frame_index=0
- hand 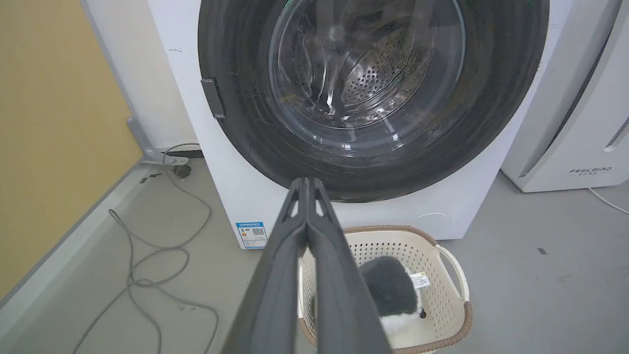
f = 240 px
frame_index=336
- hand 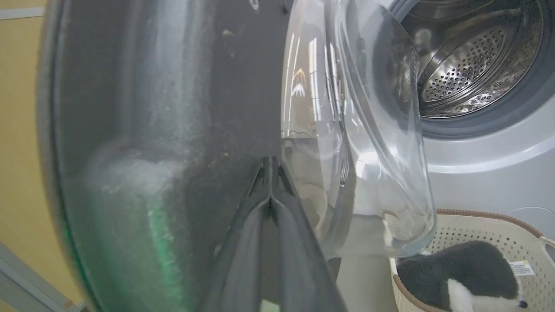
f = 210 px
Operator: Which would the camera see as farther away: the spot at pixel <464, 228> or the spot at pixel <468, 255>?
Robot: spot at pixel <464, 228>
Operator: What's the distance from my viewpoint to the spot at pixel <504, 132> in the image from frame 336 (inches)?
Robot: 16
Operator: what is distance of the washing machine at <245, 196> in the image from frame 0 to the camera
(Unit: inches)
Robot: 21
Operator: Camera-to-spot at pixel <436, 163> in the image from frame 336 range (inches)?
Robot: 19
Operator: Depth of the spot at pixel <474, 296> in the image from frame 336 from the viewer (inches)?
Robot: 15
